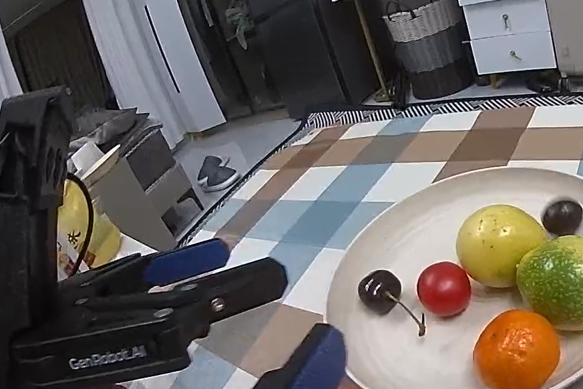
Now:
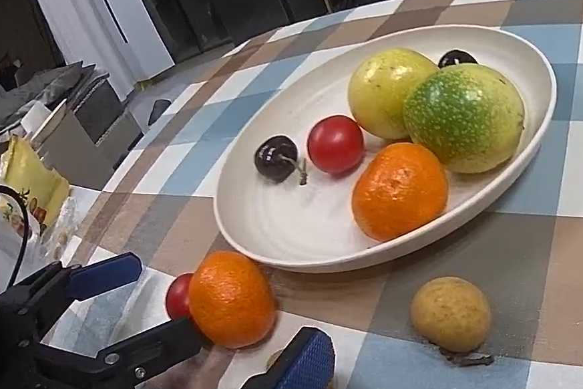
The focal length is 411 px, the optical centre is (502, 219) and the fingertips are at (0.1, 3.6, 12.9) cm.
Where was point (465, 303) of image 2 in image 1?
out of view
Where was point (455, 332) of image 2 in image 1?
out of view
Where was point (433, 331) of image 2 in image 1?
out of view
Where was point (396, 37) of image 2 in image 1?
[489, 176]
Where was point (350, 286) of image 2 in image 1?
out of view
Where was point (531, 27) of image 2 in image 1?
out of view
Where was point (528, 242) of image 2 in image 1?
out of view
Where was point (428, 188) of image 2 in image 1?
[547, 355]
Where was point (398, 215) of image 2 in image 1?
[523, 380]
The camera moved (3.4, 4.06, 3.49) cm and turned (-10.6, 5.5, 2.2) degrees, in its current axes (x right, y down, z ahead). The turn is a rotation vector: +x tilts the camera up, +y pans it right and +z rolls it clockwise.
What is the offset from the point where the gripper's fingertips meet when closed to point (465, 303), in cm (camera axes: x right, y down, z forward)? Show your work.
Match in image 1: out of view, so can't triangulate
Depth by eye ≈ 13.5 cm
Right of the camera = (x - centre x) × depth / focal length = (465 - 502) × 13.5 / 411 = -1.2 cm
Down from the camera = (y - centre y) × depth / focal length = (303 - 219) × 13.5 / 411 = 2.8 cm
From the fingertips = (right, down, depth) - fingertips = (-1.2, 2.8, 13.5) - (0.1, 3.6, 12.9) = (-1.3, -0.8, 0.6) cm
Is that point where the fingertips would close? maybe
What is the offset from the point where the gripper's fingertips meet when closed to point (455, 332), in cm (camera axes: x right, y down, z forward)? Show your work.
Match in image 1: out of view, so can't triangulate
Depth by eye ≈ 13.2 cm
Right of the camera = (x - centre x) × depth / focal length = (455 - 502) × 13.2 / 411 = -1.5 cm
Down from the camera = (y - centre y) × depth / focal length = (332 - 219) × 13.2 / 411 = 3.6 cm
From the fingertips = (right, down, depth) - fingertips = (-1.5, 3.6, 13.2) - (0.1, 3.6, 12.9) = (-1.6, 0.0, 0.3) cm
Is that point where the fingertips would close? yes
